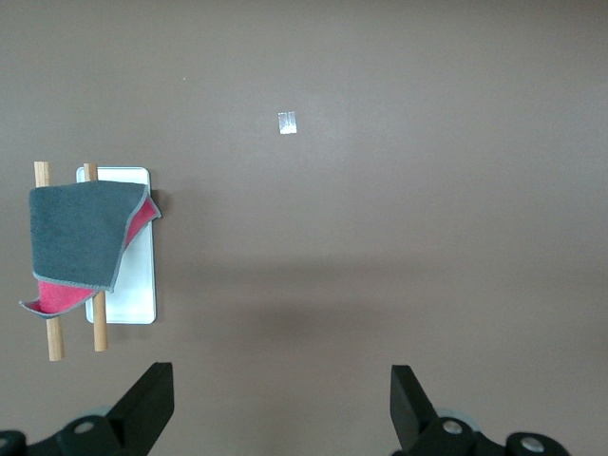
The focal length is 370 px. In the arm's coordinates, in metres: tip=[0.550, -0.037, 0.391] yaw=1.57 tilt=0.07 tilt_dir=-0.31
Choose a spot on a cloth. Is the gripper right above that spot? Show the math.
Cloth: at (74, 236)
Spot straight below the gripper: (305, 233)
Offset right in the image ≈ -0.272 m
Offset up in the image ≈ 0.020 m
Image right, in the arm's axes = (cos(yaw), sin(yaw)) = (cos(1.57), sin(1.57)) = (0.001, 1.000)
Image up, in the arm's axes = (-sin(yaw), cos(yaw)) = (-1.000, 0.001)
Move = offset right × image right + offset up × image up = -0.272 × (0.001, 1.000) + 0.020 × (-1.000, 0.001) = (-0.020, -0.272) m
New position = tip + move = (0.550, -0.037) + (-0.020, -0.272) = (0.530, -0.309) m
Length of the move = √((-0.020)² + (-0.272)²) = 0.273 m
Lined up (within 0.02 m)? 0.273 ≥ 0.02, so no
